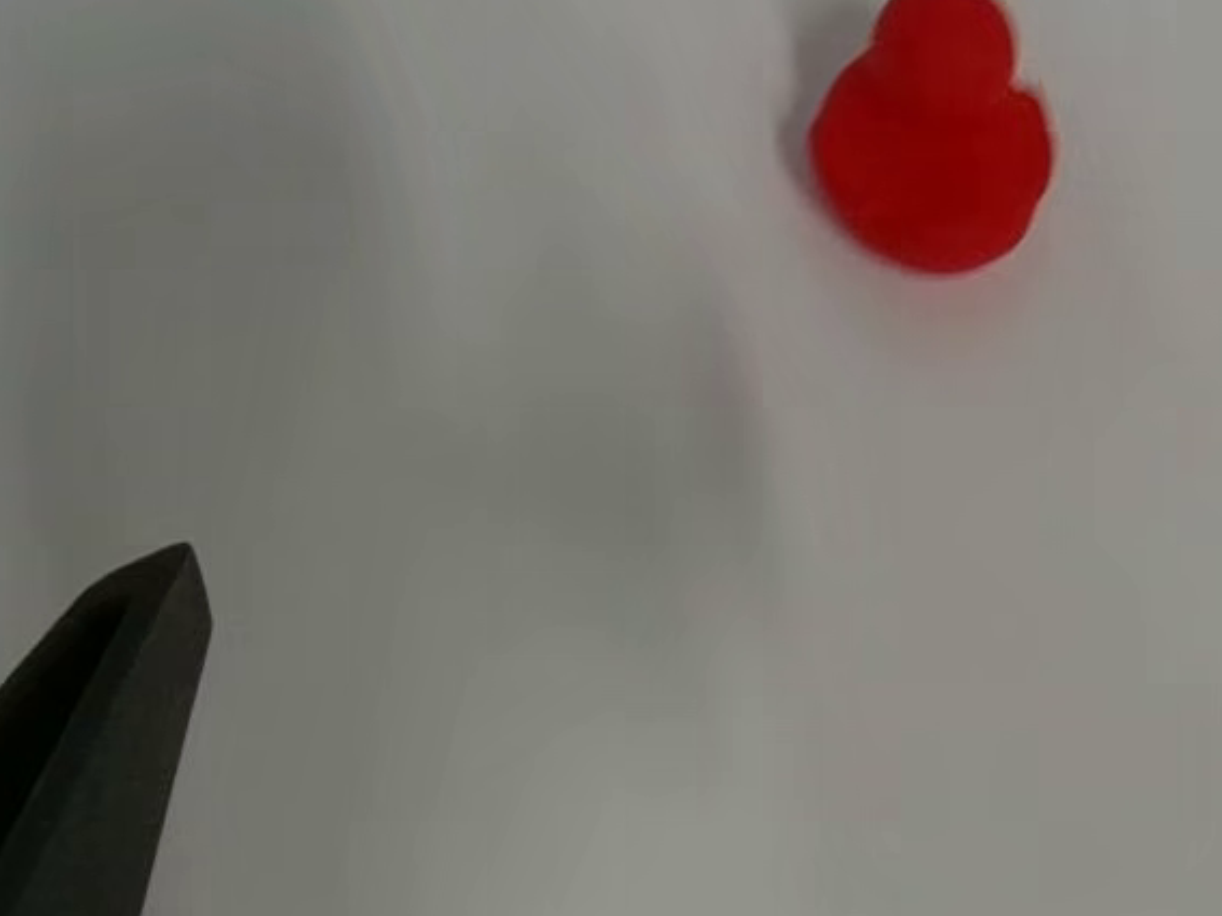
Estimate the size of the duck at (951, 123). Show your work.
Actual size ≈ 4.7 cm
Endpoints: (868, 250), (1014, 29)
Apparent size = √((1014 - 868)² + (250 - 29)²) = 265 px
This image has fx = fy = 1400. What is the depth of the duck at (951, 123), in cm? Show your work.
Distance from the camera = focal length × actual size / apparent size = 1400 × 4.7 / 265 = 24.8 cm
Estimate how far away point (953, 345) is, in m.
0.280
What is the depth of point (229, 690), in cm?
26.0
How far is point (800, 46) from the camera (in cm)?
29.5
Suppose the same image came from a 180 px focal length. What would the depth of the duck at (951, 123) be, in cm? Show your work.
Distance from the camera = focal length × actual size / apparent size = 180 × 4.7 / 265 = 3.2 cm
